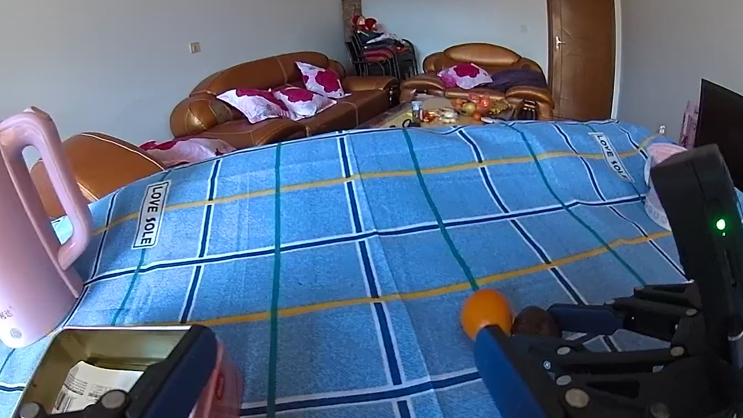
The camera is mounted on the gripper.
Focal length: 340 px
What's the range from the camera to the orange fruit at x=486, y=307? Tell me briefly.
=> Seen from the camera, the orange fruit at x=486, y=307 lies at a depth of 19.7 centimetres.
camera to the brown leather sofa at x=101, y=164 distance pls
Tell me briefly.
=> The brown leather sofa at x=101, y=164 lies at roughly 87.8 centimetres from the camera.
